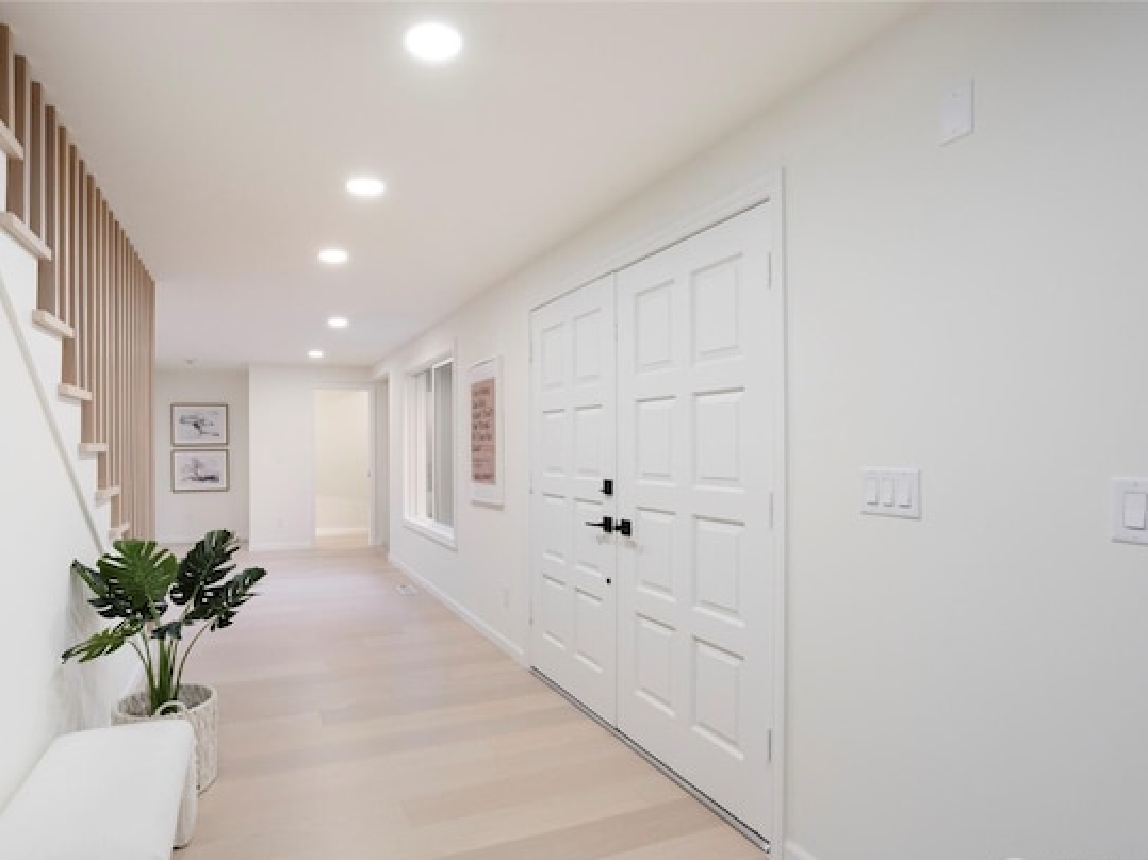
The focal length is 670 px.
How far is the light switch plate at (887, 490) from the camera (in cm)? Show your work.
Endpoints: (860, 493), (920, 493)
Actual span ≈ 15.3 cm
Span in the image = 920 − 860 = 60 px
Distance from the camera = focal length × actual span / span in the image = 670 × 15.3 / 60 = 170.8 cm
